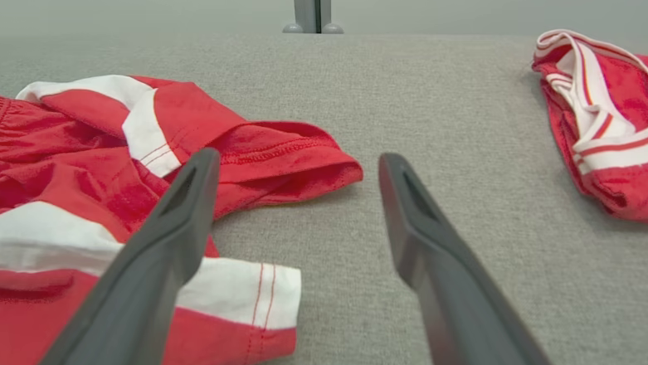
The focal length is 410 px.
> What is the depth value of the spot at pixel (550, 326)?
0.190 m.
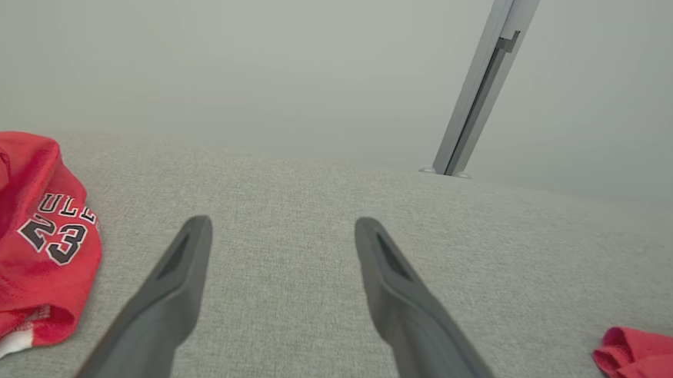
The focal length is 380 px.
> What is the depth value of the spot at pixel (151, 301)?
0.071 m.
